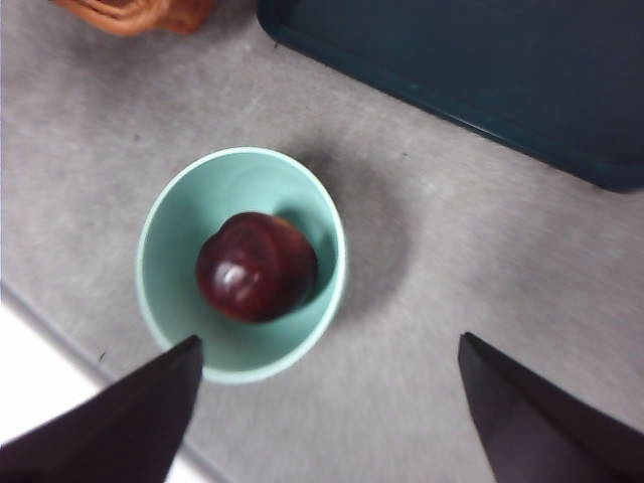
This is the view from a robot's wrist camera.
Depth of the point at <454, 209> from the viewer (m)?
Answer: 0.26
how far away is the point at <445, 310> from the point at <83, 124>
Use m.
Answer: 0.30
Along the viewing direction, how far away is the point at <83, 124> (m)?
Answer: 0.35
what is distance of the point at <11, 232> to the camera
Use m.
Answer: 0.36
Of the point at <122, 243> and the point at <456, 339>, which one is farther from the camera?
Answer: point at <122, 243>
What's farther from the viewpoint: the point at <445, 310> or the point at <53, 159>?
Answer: point at <53, 159>
